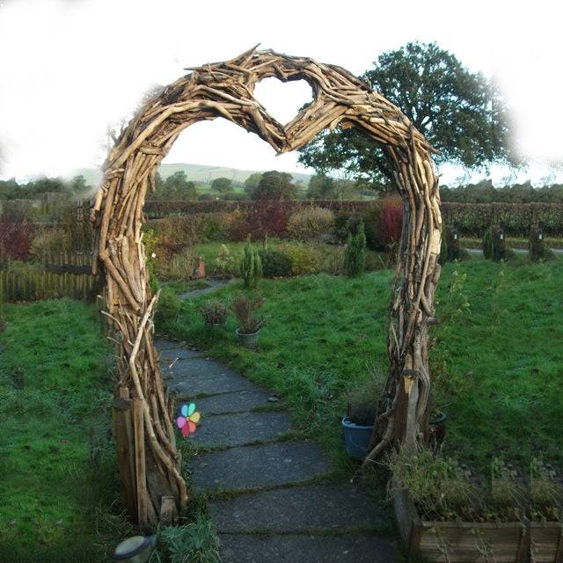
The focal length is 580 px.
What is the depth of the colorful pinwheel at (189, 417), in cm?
418.8
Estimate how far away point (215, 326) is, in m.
8.24
